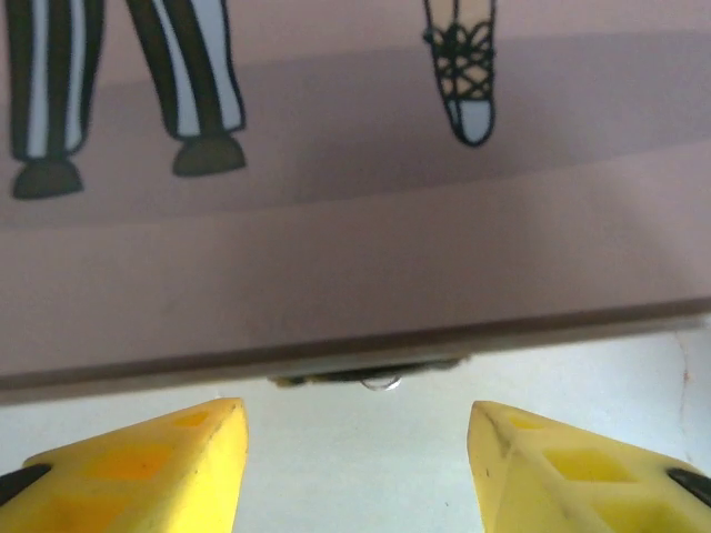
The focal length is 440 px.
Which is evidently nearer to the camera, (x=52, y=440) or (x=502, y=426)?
(x=502, y=426)

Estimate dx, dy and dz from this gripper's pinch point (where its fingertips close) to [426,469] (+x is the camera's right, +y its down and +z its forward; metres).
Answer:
(0.019, 0.024, 0.030)

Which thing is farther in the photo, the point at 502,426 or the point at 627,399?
the point at 627,399

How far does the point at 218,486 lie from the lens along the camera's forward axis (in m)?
0.077

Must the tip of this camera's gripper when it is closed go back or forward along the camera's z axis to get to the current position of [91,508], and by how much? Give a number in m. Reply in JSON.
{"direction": "back", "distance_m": 0.034}

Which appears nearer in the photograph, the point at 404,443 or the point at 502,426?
the point at 502,426

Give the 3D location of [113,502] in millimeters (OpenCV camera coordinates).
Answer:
(-33, 32, 59)

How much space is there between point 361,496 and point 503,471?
63 mm

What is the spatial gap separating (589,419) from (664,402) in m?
0.022

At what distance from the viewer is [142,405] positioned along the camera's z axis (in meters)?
0.125

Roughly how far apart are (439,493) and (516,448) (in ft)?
0.210

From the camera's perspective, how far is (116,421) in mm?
125

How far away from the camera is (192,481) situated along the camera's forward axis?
0.216ft

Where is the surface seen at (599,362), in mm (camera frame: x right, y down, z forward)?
(70, 27, 123)

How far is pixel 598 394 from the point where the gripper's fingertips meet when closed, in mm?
74

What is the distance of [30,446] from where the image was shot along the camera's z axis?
12.6 cm

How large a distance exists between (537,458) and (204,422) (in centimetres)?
5.7

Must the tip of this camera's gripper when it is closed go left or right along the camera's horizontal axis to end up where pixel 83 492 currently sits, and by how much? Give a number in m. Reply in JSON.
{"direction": "left", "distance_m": 0.038}

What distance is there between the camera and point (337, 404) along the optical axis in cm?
12.4

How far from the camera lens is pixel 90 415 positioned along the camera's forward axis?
0.411 ft

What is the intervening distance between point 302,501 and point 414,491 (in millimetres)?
32

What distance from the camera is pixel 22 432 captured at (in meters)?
0.125

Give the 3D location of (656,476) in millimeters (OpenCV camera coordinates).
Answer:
(43, 30, 62)

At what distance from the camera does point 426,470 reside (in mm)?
124

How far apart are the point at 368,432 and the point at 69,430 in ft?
0.284
